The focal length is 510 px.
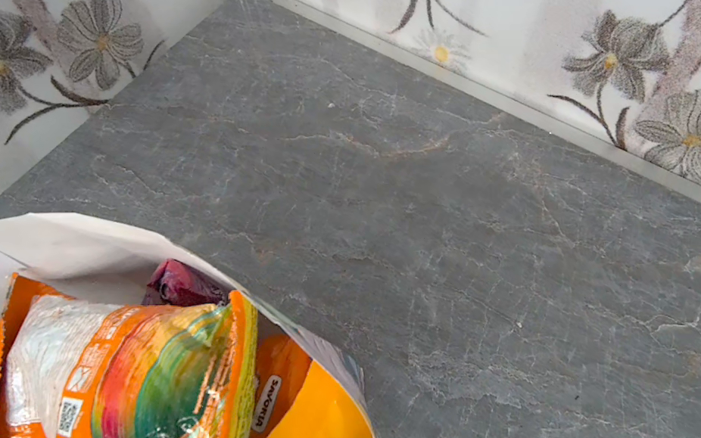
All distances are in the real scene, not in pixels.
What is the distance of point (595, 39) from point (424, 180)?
0.652 feet

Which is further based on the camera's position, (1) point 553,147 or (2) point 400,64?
(2) point 400,64

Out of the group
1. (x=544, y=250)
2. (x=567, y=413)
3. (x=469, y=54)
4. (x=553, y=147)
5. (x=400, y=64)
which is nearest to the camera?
(x=567, y=413)

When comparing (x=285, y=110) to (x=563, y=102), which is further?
(x=285, y=110)

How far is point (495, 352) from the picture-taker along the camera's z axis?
16.69 inches

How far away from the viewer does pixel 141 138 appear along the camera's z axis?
0.58m

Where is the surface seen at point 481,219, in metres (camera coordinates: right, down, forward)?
(0.129, 0.000, 0.483)

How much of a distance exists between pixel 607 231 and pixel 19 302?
44.7 centimetres

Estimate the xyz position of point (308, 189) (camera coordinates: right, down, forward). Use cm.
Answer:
(-3.9, -2.9, 52.3)

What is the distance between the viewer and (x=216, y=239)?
50.7 centimetres

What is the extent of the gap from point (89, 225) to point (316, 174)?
12.42 inches

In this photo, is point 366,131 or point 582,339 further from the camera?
point 366,131

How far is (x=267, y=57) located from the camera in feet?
2.06

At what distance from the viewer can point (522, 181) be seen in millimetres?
500

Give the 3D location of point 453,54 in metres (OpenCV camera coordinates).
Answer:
(0.120, -0.175, 0.569)

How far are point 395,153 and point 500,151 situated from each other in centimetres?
10.8

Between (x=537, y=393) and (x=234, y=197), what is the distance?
33.1cm

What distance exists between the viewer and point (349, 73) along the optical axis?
599 millimetres

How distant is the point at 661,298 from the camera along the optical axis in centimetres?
42.7

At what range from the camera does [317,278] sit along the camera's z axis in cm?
47.5

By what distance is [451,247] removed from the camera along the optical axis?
473 millimetres

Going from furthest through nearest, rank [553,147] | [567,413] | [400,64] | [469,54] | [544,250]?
1. [400,64]
2. [469,54]
3. [553,147]
4. [544,250]
5. [567,413]

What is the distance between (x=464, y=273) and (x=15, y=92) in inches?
19.42
